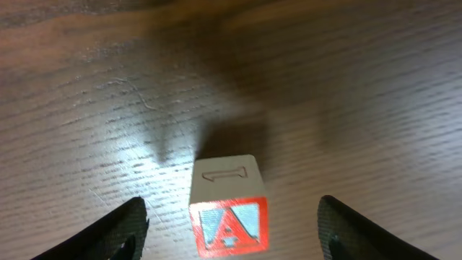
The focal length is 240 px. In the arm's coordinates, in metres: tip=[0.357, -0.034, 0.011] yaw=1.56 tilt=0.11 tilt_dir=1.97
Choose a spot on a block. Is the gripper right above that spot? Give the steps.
Block: pixel (228, 205)
Spot straight below the gripper: (228, 214)
Error right in the picture ≈ -0.001 m
Error up in the picture ≈ 0.010 m
Picture right, in the arm's axes = (cos(yaw), sin(yaw)) = (cos(1.56), sin(1.56)) = (0.011, 1.000)
Picture up, in the arm's axes = (-sin(yaw), cos(yaw)) = (-1.000, 0.011)
Move = error right × picture right + error up × picture up = -0.001 × (0.011, 1.000) + 0.010 × (-1.000, 0.011) = (-0.010, -0.001) m
Goal = tip + move = (0.357, -0.034) + (-0.010, -0.001) = (0.347, -0.035) m
Length of the move = √((-0.010)² + (-0.001)²) = 0.010 m
Lined up (within 0.02 m)? 0.010 < 0.02, so yes
